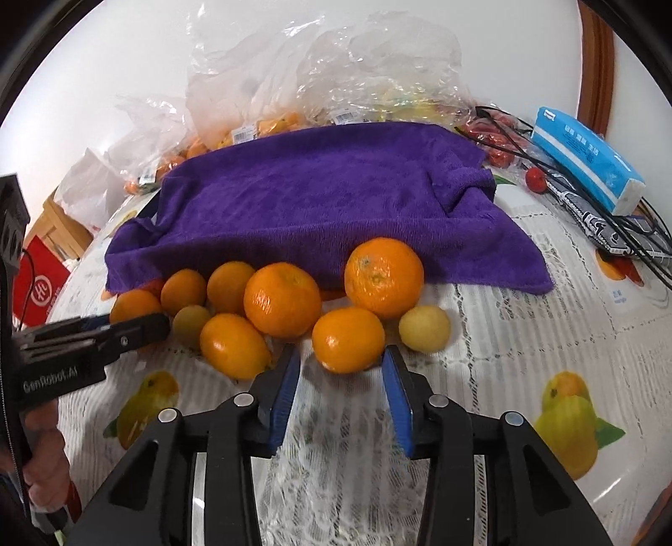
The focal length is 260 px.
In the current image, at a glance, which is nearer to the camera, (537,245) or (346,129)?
(537,245)

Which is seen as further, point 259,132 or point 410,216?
point 259,132

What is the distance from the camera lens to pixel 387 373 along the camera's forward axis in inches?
4.00

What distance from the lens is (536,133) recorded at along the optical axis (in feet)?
0.725

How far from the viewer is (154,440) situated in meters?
0.048

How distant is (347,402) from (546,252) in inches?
6.97

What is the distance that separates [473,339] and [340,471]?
94 mm

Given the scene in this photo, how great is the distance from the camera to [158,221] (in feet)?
0.784

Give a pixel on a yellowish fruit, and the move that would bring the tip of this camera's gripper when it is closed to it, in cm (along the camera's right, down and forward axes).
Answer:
(424, 328), offset (3.7, -1.7, -1.5)

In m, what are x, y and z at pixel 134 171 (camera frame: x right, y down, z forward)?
(-0.363, -0.201, 0.312)

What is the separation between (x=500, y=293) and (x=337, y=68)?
0.291m

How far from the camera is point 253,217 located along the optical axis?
215mm

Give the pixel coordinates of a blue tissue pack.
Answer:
[584, 160]

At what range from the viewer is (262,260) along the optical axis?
0.494 feet

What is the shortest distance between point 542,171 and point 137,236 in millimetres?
432

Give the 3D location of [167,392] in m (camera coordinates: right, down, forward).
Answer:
(-0.109, 0.066, 0.125)

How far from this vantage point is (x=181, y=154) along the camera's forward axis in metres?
0.352

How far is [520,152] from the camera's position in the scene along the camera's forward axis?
215mm

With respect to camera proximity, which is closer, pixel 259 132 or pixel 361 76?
pixel 361 76

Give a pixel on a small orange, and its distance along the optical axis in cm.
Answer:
[347,338], 10.4 cm
